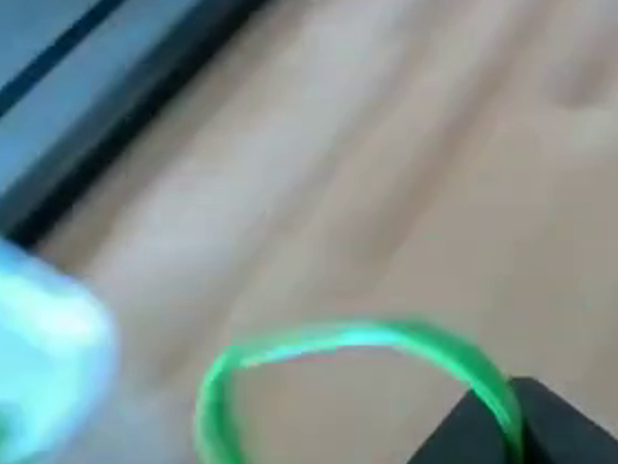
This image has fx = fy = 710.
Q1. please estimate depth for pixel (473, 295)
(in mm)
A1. Looks like 268 mm.

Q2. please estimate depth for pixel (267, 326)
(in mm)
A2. Looks like 286 mm.

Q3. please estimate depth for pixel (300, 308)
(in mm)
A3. Looks like 286 mm.

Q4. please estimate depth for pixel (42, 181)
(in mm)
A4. Looks like 340 mm.

